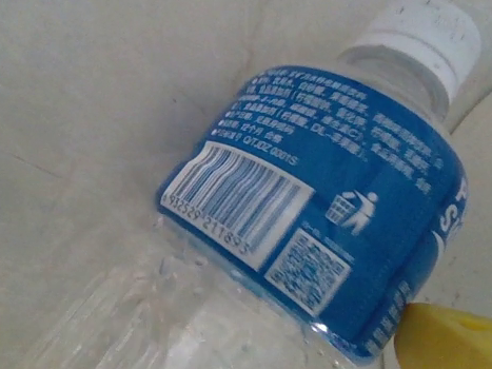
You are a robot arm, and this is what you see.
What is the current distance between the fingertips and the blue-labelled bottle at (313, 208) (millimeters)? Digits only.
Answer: 41
